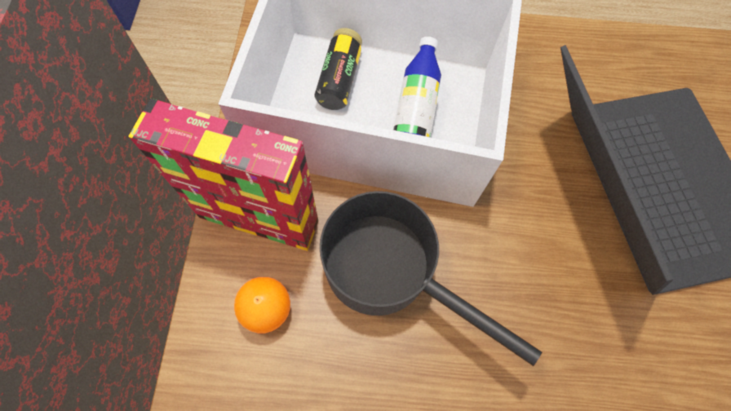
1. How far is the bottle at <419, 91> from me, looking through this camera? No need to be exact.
0.76 metres
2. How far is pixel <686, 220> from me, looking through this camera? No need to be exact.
0.78 metres
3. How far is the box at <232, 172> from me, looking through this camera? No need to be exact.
0.54 metres
